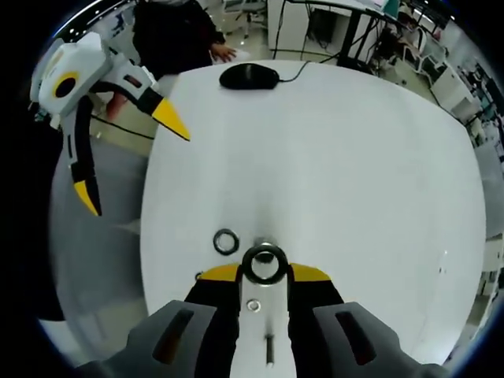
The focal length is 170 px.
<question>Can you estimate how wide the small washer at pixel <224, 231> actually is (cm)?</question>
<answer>3.5 centimeters.</answer>
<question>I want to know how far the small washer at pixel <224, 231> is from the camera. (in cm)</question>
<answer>21.1 centimeters.</answer>
